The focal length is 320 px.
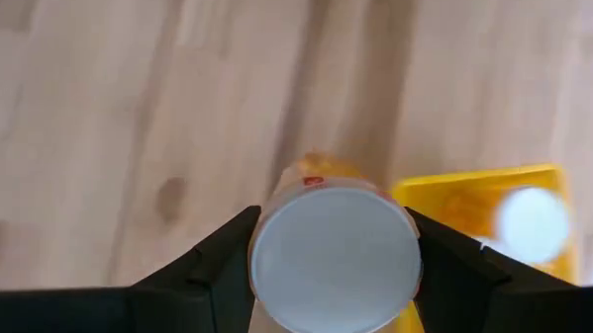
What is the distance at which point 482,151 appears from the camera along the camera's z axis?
9.96 inches

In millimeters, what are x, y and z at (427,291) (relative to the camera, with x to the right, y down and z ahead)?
(34, 33, 83)

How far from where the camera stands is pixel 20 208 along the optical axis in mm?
215

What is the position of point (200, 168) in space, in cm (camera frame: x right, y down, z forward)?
(-6.8, 0.1, 22.9)

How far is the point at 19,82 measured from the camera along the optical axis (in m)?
0.218

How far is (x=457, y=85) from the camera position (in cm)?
25.3

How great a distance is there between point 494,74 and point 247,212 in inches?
9.92

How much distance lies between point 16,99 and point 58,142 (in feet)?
0.131

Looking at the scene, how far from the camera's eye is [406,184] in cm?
18.6

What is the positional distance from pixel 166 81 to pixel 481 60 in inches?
9.67

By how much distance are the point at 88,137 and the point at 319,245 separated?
208 mm

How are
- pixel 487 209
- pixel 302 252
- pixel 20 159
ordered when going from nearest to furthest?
pixel 302 252 → pixel 487 209 → pixel 20 159

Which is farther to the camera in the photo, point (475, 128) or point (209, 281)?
point (475, 128)

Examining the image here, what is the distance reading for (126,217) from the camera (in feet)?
0.729

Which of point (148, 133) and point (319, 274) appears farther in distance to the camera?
point (148, 133)

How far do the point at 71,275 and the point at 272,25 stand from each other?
0.735 ft

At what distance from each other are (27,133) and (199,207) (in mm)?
124

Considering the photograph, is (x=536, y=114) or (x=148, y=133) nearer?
(x=148, y=133)

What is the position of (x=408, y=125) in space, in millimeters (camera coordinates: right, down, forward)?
(87, -31, 247)

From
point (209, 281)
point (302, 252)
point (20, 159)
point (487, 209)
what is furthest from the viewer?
point (20, 159)

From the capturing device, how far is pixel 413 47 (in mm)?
250

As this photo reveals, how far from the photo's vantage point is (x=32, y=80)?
21.9 centimetres

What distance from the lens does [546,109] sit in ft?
0.855
